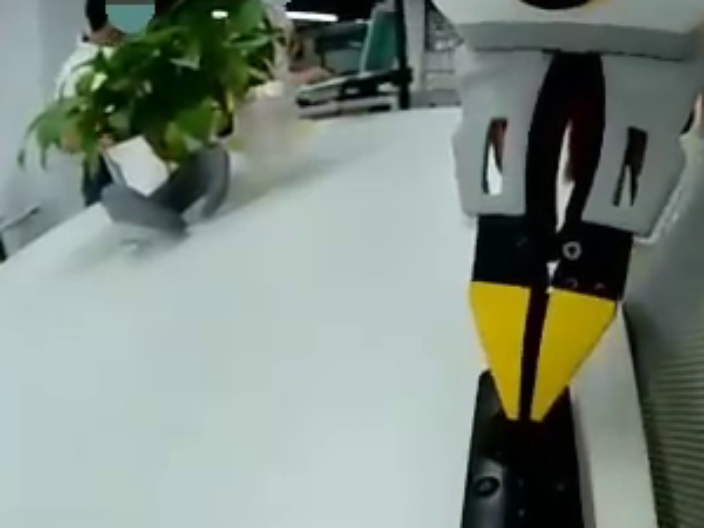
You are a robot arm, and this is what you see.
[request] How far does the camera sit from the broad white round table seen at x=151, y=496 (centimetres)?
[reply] I'd say 19.1 cm.
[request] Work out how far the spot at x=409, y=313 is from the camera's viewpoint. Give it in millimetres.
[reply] Depth: 286 mm.
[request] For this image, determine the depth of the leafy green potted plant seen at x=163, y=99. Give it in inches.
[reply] It's about 23.2 in away.
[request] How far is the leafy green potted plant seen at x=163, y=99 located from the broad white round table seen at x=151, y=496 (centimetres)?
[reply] Around 53.1 cm.
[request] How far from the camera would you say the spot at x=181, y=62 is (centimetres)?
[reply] It's about 55.4 cm away.
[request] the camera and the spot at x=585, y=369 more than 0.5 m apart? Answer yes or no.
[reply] no
